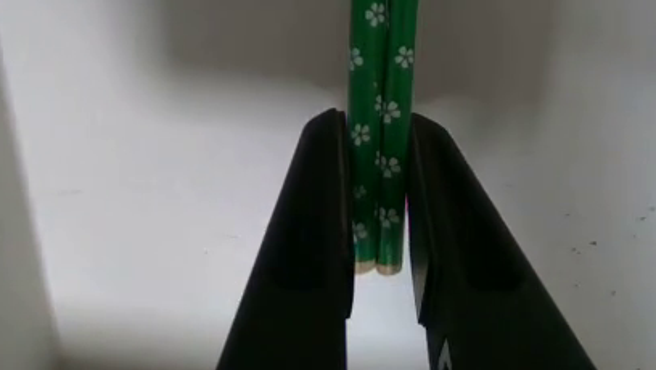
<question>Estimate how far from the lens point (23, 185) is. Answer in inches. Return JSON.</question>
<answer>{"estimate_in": 6}</answer>
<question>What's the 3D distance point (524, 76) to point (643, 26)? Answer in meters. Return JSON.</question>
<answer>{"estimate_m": 0.03}</answer>
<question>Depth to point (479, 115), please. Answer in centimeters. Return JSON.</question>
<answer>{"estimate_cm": 14}</answer>
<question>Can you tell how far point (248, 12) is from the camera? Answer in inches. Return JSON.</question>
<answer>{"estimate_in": 5}</answer>
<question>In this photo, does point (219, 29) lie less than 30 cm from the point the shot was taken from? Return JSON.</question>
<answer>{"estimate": true}</answer>
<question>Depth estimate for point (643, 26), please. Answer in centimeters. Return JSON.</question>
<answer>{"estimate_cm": 12}</answer>
